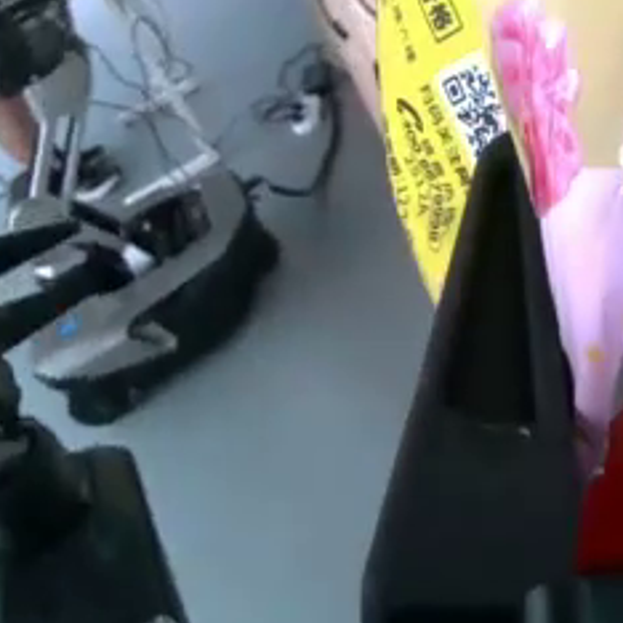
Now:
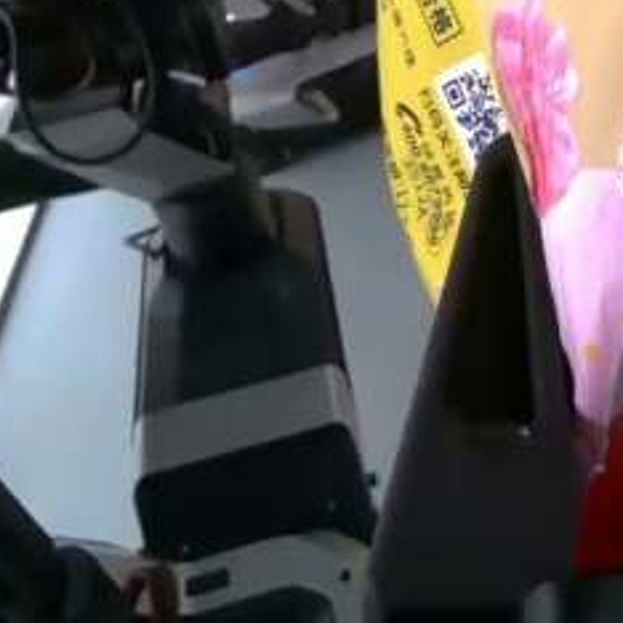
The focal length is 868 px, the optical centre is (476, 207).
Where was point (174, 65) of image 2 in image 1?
out of view
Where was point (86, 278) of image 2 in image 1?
out of view
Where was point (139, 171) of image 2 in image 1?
out of view
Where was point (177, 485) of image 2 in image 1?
out of view
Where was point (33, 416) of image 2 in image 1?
out of view
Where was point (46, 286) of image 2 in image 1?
out of view
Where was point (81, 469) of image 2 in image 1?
out of view
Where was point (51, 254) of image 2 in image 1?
out of view
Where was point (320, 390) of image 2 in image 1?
out of view
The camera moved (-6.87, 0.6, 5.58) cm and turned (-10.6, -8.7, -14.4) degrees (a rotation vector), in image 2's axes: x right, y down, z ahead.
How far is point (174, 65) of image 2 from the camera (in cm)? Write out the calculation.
Match in image 1: out of view, so can't triangulate
Depth ≈ 56.7 cm
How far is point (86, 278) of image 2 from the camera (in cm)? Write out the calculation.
Match in image 1: out of view, so can't triangulate
Depth ≈ 197.6 cm
